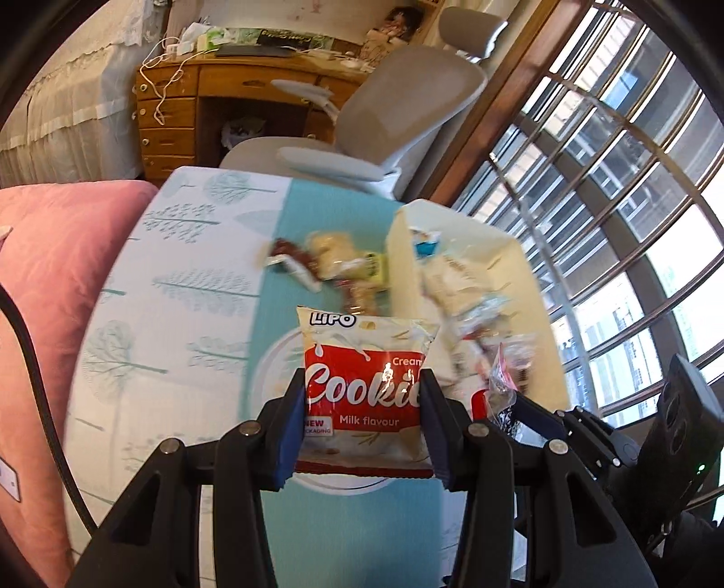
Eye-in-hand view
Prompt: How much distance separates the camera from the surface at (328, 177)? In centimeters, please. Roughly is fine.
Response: 50

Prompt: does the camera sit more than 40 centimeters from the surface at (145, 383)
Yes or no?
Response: no

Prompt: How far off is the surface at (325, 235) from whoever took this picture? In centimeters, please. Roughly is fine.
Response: 36

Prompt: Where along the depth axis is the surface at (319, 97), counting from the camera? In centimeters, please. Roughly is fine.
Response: 78

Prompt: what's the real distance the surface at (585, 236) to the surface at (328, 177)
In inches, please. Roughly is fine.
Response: 22

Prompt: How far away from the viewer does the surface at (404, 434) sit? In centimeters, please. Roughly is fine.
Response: 10

